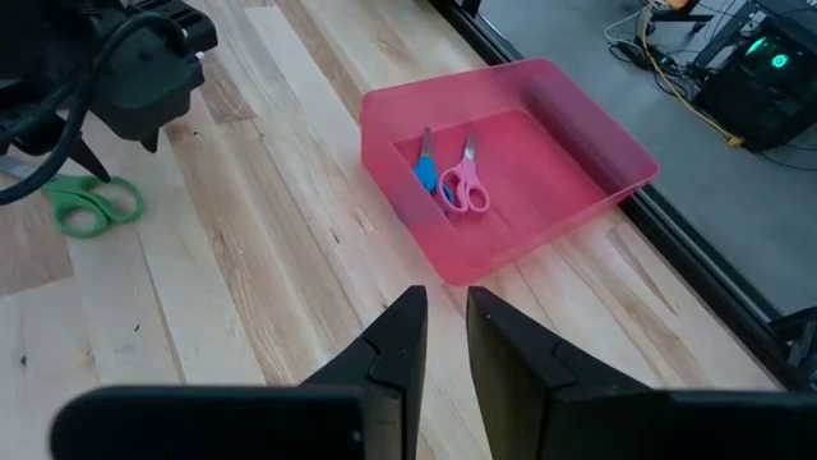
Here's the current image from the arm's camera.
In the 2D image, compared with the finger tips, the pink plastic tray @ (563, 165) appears higher.
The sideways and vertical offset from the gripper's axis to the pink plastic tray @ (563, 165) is 16.9 cm to the right and 4.1 cm down.
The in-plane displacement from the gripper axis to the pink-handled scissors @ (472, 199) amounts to 5.3 cm to the right and 5.9 cm down.
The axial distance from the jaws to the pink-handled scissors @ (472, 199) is 30.2 cm.
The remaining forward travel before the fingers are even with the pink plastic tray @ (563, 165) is 38.3 cm.
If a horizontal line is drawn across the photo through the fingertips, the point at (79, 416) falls below it.
